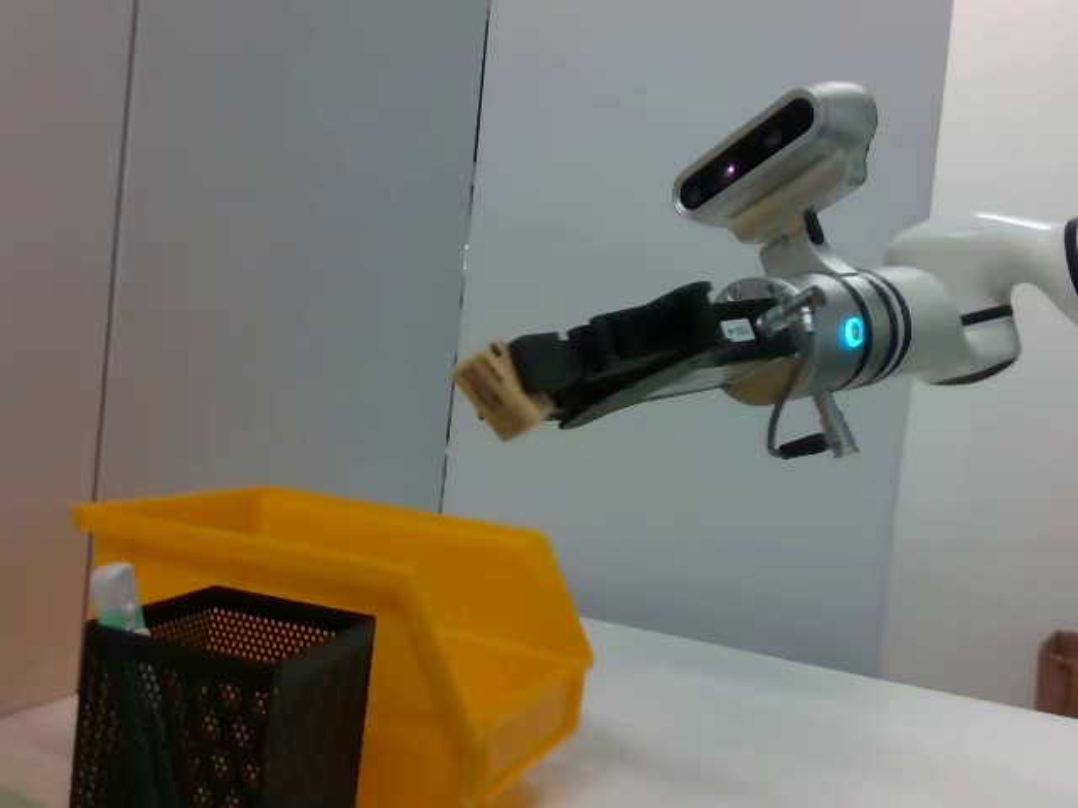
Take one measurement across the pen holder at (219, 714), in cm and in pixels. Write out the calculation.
Real span ≈ 9.7 cm
Edge pixels: (78, 697), (368, 697)
Apparent span = 368 - 78 = 290 px
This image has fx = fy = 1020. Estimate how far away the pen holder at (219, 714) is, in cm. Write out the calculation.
Depth = focal length · real span / apparent span = 1020 · 9.7 / 290 = 34.1 cm
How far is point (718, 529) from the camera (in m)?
0.912
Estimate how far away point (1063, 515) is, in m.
2.547
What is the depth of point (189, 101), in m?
0.614
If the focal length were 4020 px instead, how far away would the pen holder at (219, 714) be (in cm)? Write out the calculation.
Depth = focal length · real span / apparent span = 4020 · 9.7 / 290 = 134.5 cm
